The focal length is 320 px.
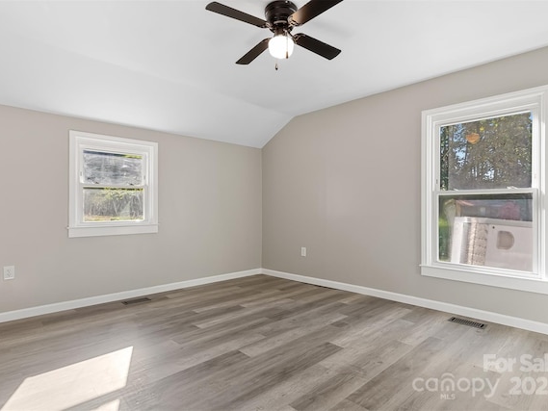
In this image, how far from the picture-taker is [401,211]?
12.3ft

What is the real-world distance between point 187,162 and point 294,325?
2.78 metres

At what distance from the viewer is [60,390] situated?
1.97 m

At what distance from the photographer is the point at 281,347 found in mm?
2553

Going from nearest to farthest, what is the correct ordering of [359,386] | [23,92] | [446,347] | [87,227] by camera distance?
[359,386] < [446,347] < [23,92] < [87,227]

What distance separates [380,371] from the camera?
2.20 m

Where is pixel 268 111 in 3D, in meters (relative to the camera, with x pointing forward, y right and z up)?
(4.64, -0.08, 1.38)

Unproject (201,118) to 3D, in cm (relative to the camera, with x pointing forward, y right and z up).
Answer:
(432, -98, 118)

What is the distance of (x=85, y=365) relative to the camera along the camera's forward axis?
2282 millimetres

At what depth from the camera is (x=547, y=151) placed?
2.80 meters

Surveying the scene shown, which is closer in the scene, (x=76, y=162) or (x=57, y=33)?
(x=57, y=33)

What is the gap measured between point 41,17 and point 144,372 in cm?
269

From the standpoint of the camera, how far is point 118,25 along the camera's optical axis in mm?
2461

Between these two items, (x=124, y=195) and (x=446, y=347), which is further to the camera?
(x=124, y=195)

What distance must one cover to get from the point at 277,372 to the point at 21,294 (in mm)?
2831

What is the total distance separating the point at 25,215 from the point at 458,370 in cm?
415

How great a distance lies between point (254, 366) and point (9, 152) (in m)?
3.18

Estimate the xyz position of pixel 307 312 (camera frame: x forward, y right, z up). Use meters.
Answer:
(3.42, 0.36, -1.15)

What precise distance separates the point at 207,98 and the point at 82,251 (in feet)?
7.72

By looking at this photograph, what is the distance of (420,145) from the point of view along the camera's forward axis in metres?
3.61

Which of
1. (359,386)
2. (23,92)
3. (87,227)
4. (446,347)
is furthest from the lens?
(87,227)

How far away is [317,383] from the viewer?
204 cm

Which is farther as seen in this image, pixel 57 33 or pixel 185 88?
pixel 185 88
